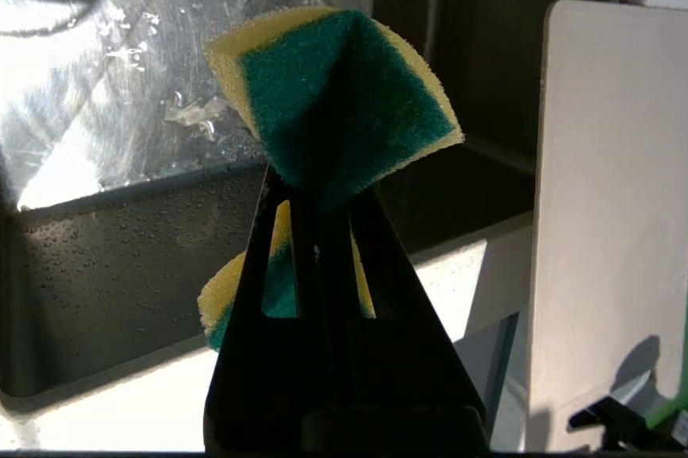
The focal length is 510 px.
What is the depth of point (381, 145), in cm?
9.6
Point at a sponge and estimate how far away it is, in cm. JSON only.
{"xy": [332, 89], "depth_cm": 9.7}
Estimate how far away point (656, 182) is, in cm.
44.2
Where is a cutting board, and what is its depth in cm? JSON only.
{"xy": [630, 55], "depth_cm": 39.5}
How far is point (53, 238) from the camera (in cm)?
42.4
